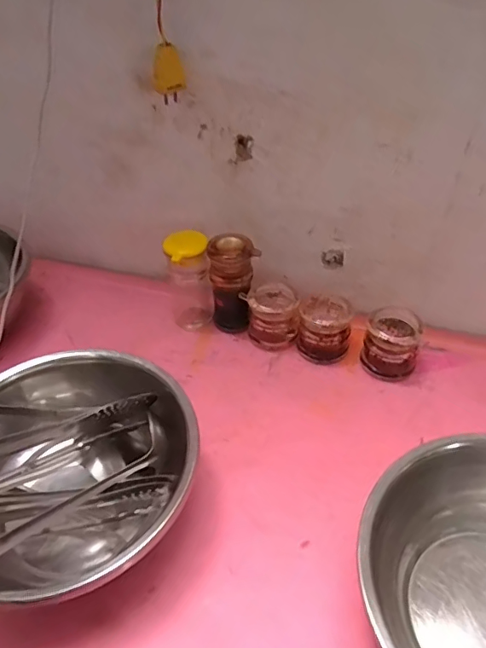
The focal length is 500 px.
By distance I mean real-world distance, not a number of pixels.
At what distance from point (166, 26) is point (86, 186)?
1.014 ft

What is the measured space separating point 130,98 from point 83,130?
3.81 inches

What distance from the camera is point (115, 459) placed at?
0.510m

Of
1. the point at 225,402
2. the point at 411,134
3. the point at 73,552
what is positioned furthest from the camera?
the point at 225,402

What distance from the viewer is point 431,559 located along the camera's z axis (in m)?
0.474

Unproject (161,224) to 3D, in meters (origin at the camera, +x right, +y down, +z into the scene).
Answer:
(-0.126, -0.154, 0.779)

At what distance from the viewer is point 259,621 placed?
453 mm

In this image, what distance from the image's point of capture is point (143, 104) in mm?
651

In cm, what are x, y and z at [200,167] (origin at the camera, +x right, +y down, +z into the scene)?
(-5.7, -21.2, 68.1)

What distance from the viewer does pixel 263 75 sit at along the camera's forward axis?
564 millimetres

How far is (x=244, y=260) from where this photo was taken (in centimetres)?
65.1

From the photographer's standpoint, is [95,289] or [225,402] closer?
[225,402]

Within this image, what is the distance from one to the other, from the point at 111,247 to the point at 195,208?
19.4 centimetres

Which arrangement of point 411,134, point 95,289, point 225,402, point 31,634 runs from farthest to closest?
1. point 95,289
2. point 225,402
3. point 411,134
4. point 31,634

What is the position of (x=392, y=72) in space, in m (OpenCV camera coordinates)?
(0.155, -0.262, 0.523)

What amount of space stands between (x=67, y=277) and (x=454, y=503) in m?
0.644

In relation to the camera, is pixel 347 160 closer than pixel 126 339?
Yes

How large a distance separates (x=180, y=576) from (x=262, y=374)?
0.868ft

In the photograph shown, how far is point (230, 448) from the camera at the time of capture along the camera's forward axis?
573 mm

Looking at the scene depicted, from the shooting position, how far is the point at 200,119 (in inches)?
24.83

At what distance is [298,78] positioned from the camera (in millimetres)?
557

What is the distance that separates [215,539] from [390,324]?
1.135 ft

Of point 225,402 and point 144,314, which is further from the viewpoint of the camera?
point 144,314
